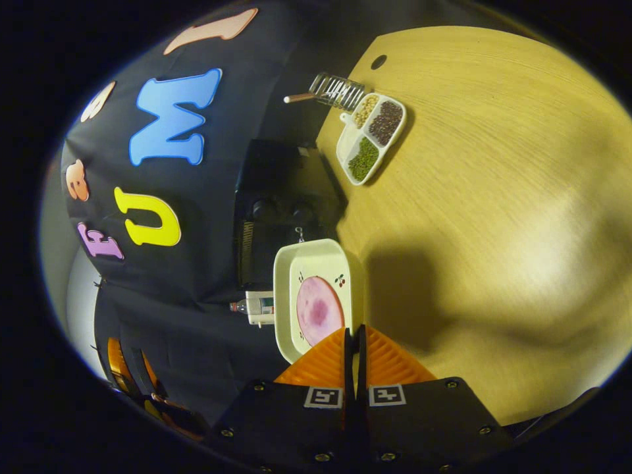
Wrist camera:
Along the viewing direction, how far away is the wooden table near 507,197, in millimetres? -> From the viewpoint of this photo, the wooden table near 507,197 is 111 mm away.
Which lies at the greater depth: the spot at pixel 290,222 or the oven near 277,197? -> Measured from the camera, the farther of the spot at pixel 290,222 and the oven near 277,197 is the spot at pixel 290,222.
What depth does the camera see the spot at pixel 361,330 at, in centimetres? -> Measured from the camera, the spot at pixel 361,330 is 12.4 cm away.
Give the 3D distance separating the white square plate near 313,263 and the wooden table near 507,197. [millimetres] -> Between the white square plate near 313,263 and the wooden table near 507,197, the distance is 188 mm.
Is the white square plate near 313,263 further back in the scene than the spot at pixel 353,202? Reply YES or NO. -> NO
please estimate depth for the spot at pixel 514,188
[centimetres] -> The distance from the camera to the spot at pixel 514,188 is 10.4 cm.
